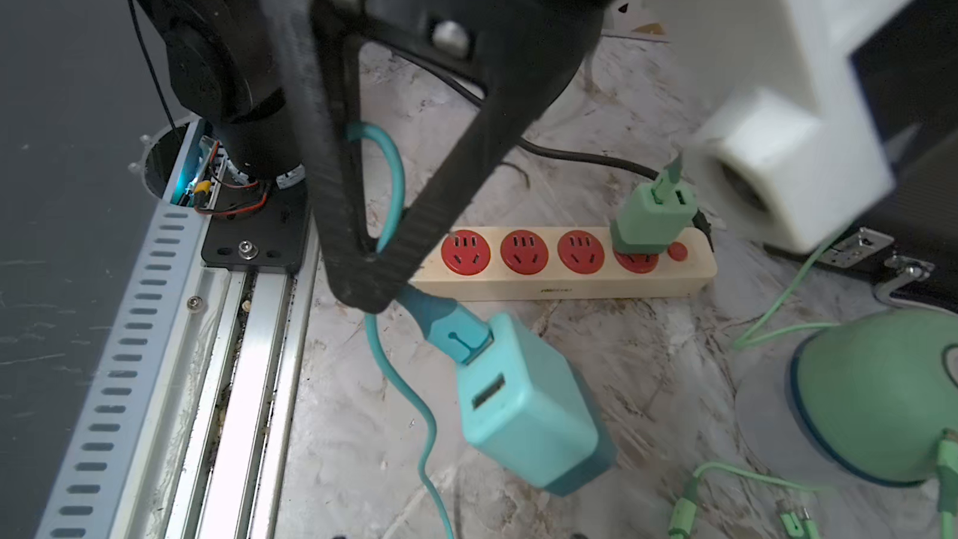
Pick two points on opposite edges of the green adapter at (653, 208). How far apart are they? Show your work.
True size ≈ 4.6 cm
Edges: (635, 190), (679, 234)
Apparent size = √((679 − 635)² + (234 − 190)²) = 62 px
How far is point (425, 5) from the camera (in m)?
0.073
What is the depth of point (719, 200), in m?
0.103
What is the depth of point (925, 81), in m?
0.073
